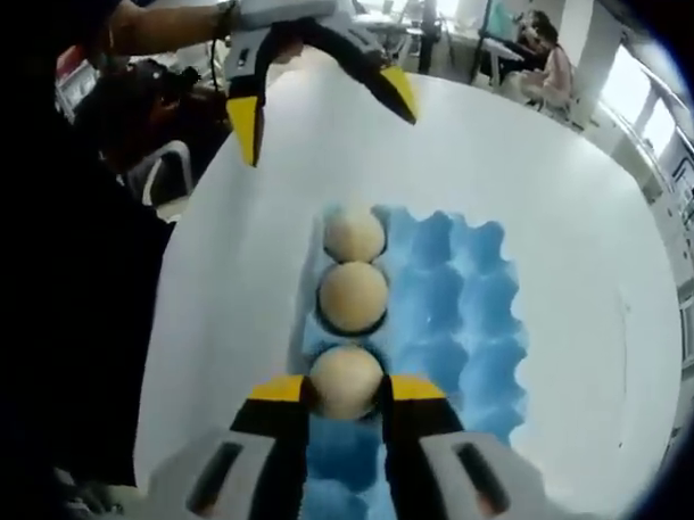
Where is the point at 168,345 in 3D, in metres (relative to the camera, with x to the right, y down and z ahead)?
(-0.158, 0.075, 0.158)

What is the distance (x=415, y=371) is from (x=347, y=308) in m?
0.059

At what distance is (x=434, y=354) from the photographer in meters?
0.130

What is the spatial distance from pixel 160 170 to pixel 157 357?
2.877ft

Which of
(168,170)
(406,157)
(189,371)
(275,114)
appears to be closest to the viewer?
(189,371)

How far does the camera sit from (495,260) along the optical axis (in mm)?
160

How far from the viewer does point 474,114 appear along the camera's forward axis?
0.308m

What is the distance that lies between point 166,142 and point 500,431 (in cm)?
87.7

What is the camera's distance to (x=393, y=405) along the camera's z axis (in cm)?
7.7

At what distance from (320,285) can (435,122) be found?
29.2 cm

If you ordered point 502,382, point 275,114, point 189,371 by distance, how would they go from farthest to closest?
point 275,114
point 189,371
point 502,382

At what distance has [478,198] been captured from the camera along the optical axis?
0.717 ft

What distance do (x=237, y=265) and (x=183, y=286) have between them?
2.38 inches

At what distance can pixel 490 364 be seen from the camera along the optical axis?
0.127 metres

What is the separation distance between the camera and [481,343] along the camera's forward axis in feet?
0.419

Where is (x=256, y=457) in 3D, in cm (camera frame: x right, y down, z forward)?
(-2.5, 5.4, 4.5)

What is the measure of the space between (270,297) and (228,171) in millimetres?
175

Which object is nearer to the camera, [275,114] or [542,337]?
[542,337]

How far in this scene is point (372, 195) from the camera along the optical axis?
220 millimetres

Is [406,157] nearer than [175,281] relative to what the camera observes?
No

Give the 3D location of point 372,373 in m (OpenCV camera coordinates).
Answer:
(0.012, 0.053, 0.102)

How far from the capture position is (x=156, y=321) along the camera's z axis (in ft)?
0.551

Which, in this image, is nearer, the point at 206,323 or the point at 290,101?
the point at 206,323
